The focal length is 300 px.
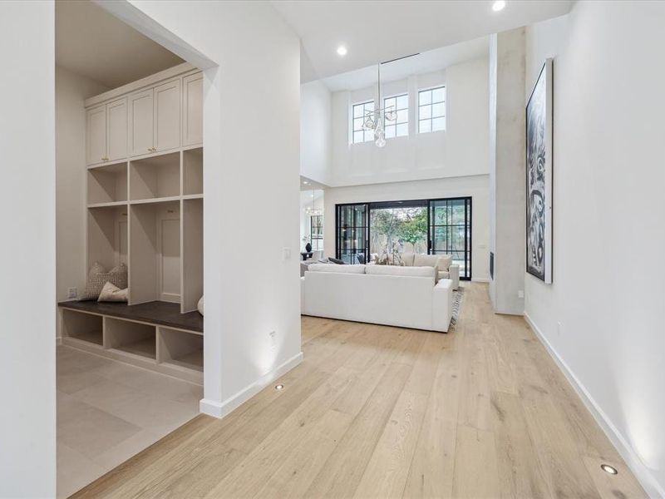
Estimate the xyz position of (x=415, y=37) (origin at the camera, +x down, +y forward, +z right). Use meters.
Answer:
(-1.96, 2.75, 0.76)

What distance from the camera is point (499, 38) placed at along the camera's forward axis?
433cm

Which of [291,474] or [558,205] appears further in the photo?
[558,205]

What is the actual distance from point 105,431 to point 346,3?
3.40 metres

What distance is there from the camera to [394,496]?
4.39 feet

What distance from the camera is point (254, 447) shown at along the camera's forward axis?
5.52 feet

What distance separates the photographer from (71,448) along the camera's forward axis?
1.72 m

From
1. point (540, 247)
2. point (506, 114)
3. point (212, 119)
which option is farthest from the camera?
point (506, 114)

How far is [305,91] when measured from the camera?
858 centimetres

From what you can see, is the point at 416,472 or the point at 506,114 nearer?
the point at 416,472

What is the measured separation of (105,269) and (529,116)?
17.9ft

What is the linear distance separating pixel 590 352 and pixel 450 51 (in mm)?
8549

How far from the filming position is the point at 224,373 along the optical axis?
200 centimetres

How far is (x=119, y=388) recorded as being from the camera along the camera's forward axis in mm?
2422

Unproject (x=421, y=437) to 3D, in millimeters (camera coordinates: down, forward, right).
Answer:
(1096, 1740, 522)

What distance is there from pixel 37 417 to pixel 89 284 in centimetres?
273

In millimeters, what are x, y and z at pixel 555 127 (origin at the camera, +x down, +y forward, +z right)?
(-1143, 2765, 2096)

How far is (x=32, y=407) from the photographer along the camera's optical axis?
1144mm

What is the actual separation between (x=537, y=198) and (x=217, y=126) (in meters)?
3.33

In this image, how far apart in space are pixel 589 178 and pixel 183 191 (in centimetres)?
312

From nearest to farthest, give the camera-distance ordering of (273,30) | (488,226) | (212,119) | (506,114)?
(212,119)
(273,30)
(506,114)
(488,226)

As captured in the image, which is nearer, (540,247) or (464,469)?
(464,469)

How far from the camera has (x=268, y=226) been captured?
2.42 meters
